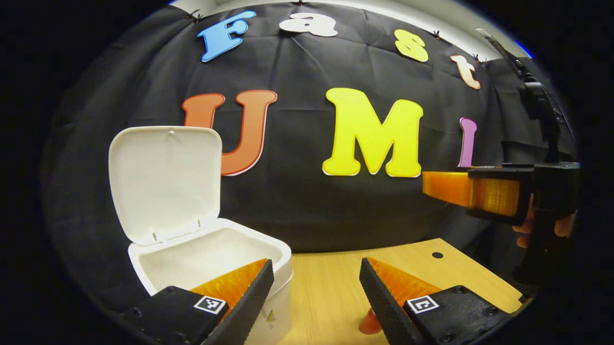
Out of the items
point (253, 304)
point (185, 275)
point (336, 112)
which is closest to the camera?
point (253, 304)

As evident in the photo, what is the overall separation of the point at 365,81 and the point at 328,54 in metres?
0.16

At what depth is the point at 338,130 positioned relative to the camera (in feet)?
1.65

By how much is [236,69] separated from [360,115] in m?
0.44

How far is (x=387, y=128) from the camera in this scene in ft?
1.66

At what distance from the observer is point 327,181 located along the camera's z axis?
1.710ft

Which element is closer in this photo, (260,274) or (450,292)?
(450,292)

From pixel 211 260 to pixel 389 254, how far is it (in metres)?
0.60

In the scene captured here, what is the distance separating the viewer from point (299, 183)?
0.52 m

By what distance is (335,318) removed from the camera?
0.964 feet

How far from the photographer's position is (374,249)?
599 mm

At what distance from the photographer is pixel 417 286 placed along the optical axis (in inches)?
2.86

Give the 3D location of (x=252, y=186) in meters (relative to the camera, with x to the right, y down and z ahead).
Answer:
(-0.163, 0.044, 0.514)

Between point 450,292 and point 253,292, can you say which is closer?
point 450,292

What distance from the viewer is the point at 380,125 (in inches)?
19.88

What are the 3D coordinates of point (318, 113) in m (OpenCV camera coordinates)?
(0.030, -0.194, 0.496)

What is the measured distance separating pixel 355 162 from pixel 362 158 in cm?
2.8

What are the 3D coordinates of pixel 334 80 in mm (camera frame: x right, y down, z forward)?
(77, -326, 487)

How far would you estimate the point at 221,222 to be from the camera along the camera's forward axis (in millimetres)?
300

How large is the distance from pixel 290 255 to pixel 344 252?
45.6 centimetres

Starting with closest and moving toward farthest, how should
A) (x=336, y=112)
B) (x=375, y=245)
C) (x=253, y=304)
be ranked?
(x=253, y=304) → (x=336, y=112) → (x=375, y=245)

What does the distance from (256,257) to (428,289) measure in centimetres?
27.4

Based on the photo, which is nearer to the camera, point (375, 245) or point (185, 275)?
point (185, 275)
